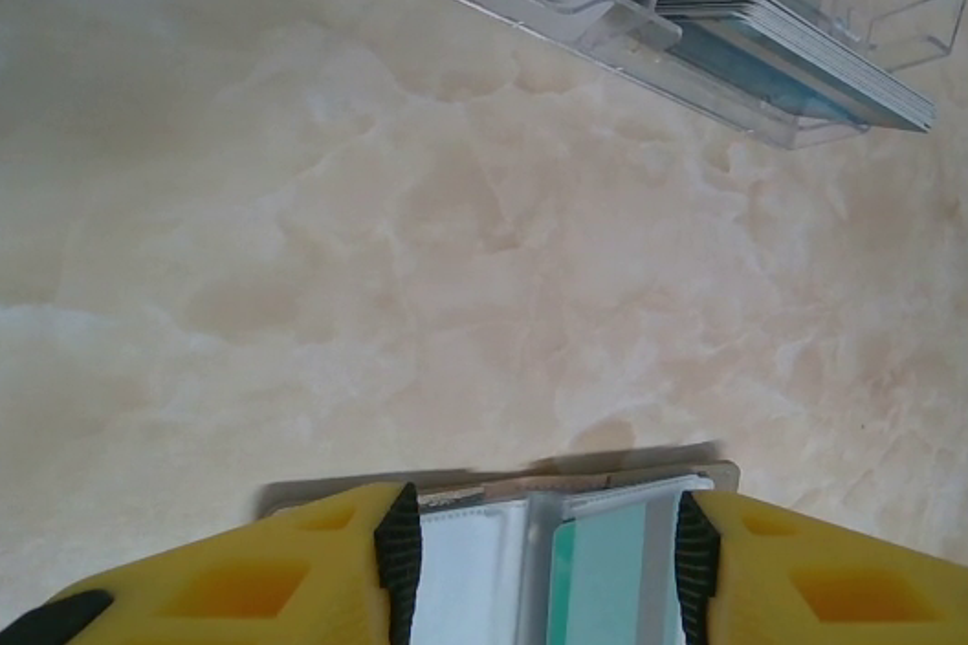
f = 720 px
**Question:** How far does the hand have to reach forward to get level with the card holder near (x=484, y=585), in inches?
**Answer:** 2.7

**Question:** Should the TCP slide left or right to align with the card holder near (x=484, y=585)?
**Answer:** left

